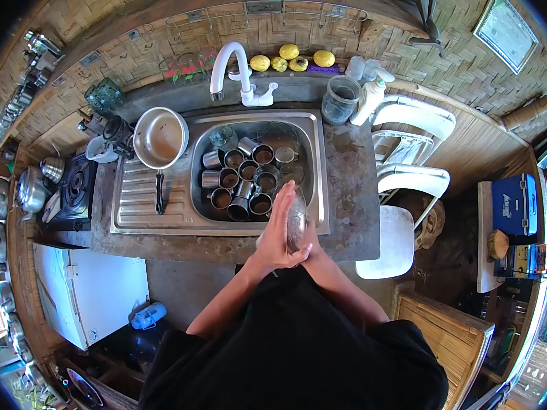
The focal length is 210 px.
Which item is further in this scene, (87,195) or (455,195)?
(455,195)

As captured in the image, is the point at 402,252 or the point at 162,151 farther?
the point at 402,252

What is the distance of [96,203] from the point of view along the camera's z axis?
60.3 cm

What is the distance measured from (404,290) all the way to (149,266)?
6.168 ft

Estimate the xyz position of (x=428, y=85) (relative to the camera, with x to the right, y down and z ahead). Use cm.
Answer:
(54.9, -43.9, 50.6)

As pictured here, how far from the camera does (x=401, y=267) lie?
0.926 meters

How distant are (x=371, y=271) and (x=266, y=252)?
0.776m

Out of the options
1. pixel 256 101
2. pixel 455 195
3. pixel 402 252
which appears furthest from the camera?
pixel 455 195

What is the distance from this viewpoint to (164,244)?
1.894ft

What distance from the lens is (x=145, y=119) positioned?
534 millimetres

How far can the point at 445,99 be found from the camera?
518mm

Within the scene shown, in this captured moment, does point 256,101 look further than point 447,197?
No

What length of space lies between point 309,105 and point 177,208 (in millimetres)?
528

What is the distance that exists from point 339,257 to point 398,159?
0.584 m

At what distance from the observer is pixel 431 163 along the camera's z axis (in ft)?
3.073

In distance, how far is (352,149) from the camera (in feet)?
1.973

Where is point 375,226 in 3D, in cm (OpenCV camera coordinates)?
(29.9, 6.2, 56.5)

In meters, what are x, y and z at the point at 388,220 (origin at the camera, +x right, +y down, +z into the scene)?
(0.608, 0.079, 0.997)

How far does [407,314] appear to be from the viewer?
1.024 metres

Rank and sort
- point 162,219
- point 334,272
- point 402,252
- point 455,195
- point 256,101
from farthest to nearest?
point 455,195, point 402,252, point 162,219, point 256,101, point 334,272

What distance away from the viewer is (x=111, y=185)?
616mm

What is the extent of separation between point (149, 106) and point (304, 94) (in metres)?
0.523

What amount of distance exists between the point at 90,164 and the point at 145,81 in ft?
1.457
